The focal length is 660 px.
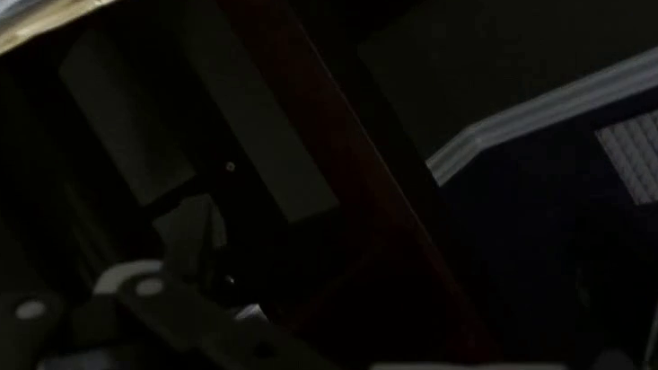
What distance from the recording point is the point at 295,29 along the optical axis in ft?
1.715

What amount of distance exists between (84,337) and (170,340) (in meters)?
0.019

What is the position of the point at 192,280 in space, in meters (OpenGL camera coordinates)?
(-0.027, -0.019, -0.128)

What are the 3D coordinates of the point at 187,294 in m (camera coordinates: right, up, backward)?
(-0.025, -0.019, -0.113)

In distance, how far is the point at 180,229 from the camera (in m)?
0.138

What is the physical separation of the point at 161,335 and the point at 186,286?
14 mm

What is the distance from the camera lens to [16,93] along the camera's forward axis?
1.158m

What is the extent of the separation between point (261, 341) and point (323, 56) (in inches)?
17.70

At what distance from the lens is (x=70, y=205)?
124.5 centimetres

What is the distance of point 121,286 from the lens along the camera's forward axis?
113 mm

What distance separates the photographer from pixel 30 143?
1205 millimetres

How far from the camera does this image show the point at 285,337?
97 mm

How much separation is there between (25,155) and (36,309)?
4.109ft

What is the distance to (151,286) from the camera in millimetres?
114

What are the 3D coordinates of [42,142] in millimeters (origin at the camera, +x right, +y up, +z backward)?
(-538, 80, -1188)

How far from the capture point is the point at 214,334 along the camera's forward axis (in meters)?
0.096
